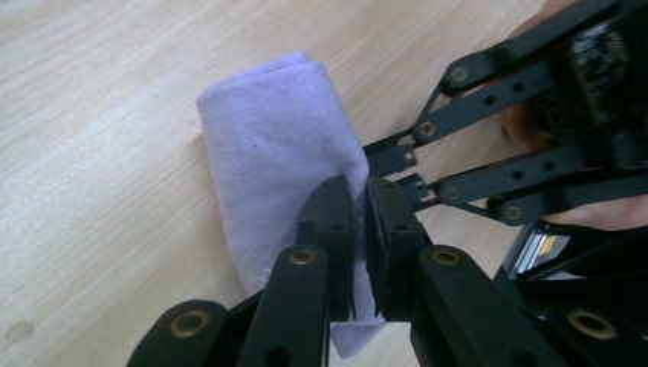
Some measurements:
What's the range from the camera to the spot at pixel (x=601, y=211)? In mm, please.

Close to 119 mm.

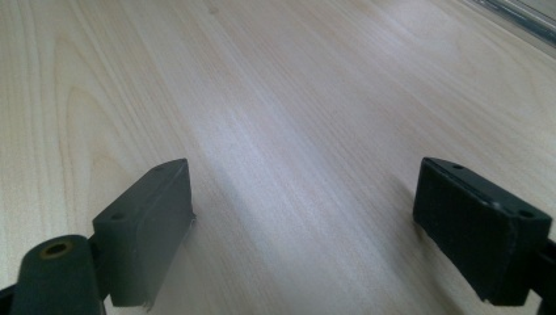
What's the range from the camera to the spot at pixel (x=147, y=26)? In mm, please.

Close to 154 mm.

